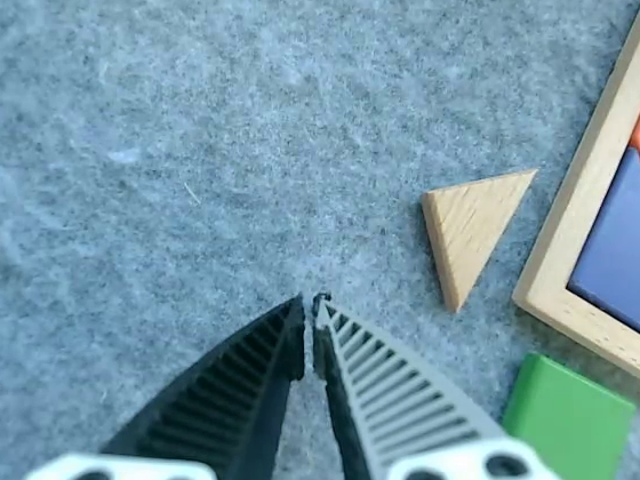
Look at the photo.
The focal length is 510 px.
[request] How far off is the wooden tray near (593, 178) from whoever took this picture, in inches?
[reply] approximately 5.9 in
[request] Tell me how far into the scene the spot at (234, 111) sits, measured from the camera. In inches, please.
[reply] approximately 5.6 in
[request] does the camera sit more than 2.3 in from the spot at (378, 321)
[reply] yes
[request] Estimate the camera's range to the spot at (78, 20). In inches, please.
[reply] approximately 5.4 in
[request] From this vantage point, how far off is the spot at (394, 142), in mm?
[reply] approximately 148 mm
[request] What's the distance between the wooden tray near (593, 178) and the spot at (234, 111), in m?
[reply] approximately 0.105 m
